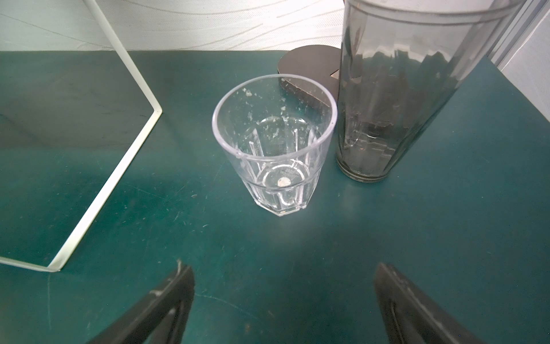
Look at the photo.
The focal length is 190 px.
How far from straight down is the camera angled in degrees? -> 37 deg
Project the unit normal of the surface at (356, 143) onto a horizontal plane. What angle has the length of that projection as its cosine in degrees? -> 5 deg
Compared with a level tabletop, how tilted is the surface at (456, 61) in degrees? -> 82 deg
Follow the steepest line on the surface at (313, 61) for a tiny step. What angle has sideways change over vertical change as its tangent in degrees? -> 89 deg
